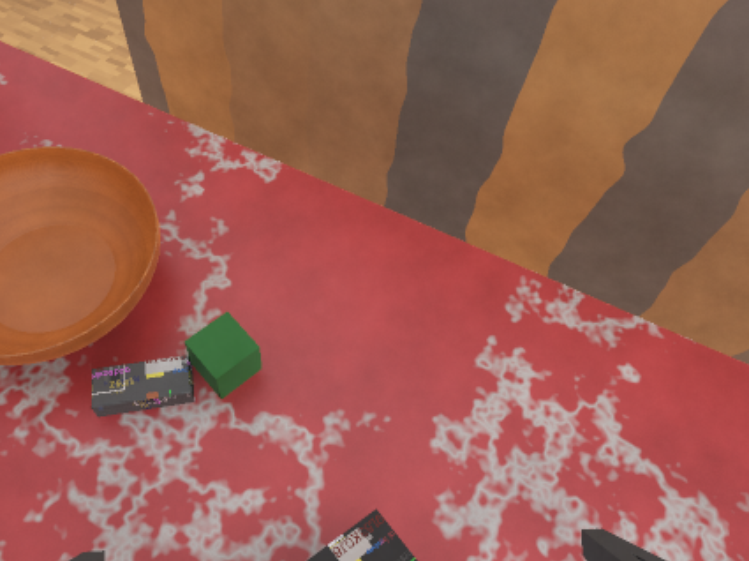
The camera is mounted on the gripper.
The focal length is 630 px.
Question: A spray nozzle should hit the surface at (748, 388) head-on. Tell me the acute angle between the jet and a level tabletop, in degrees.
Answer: 90

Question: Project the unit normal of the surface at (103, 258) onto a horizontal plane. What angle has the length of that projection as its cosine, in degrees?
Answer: 89

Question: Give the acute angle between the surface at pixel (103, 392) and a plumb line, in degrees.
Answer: 90

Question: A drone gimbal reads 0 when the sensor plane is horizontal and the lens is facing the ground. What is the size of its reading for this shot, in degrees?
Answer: 32

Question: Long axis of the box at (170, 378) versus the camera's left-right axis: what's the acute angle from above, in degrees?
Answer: 13

